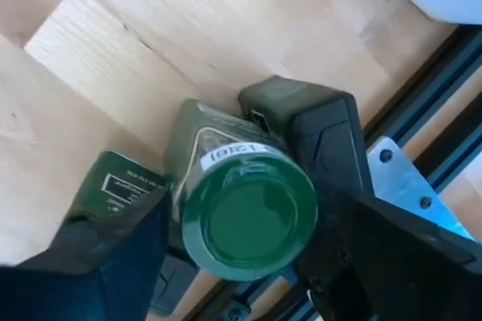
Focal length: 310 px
the green-lidded jar at pixel (x=250, y=214) side-to-side offset from the jaws: 0.004m to the left
left/right shift for the dark tin at pixel (x=120, y=186): 0.066m to the left
lateral move to align with the black frame rail at pixel (x=447, y=143): 0.147m to the right
fingertip plane to the dark tin at pixel (x=120, y=186): 0.046m
remaining stroke from the fingertips to the black frame rail at pixel (x=447, y=143): 0.114m
